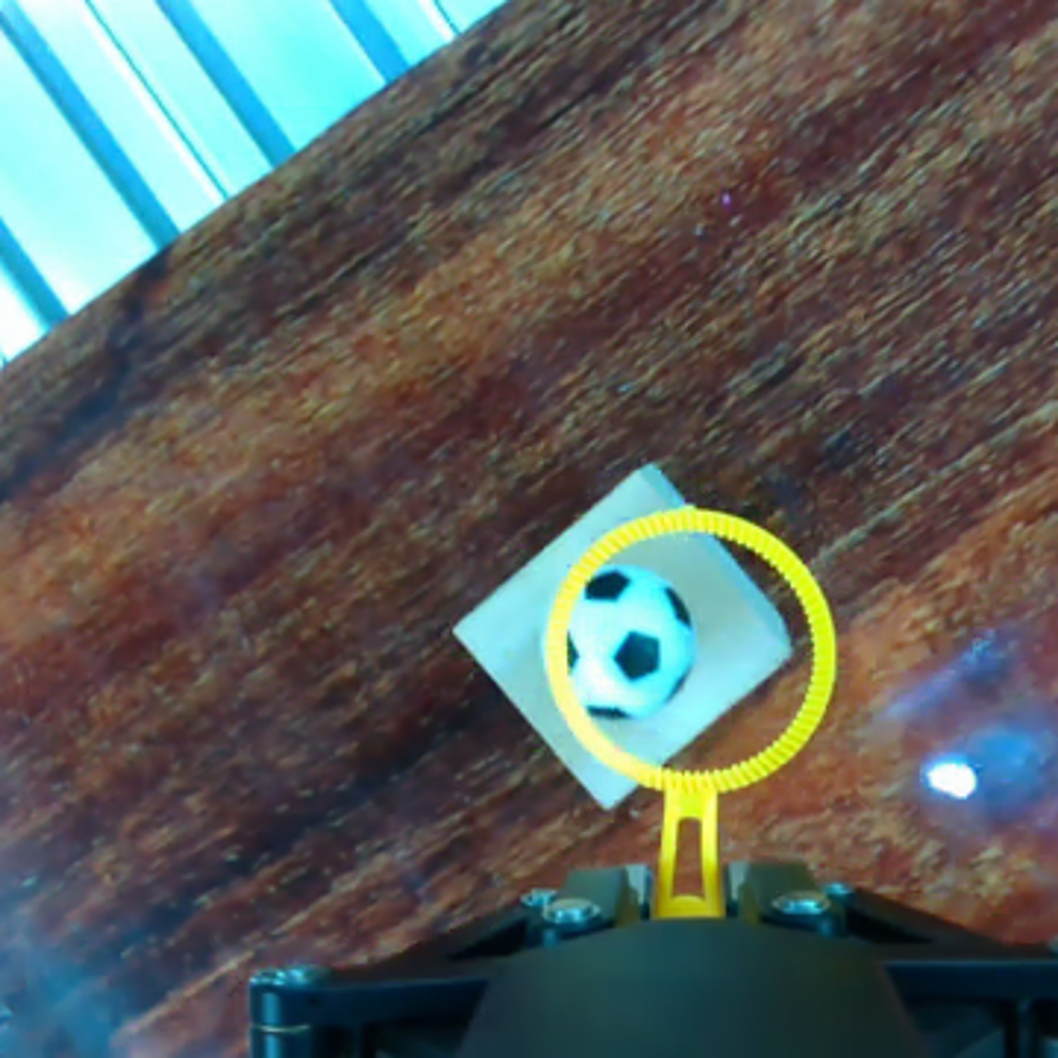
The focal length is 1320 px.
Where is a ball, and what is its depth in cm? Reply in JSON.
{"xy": [630, 633], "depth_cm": 29.1}
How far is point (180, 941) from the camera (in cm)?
39.8
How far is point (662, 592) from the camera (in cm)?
29.9
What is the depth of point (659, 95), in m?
0.371
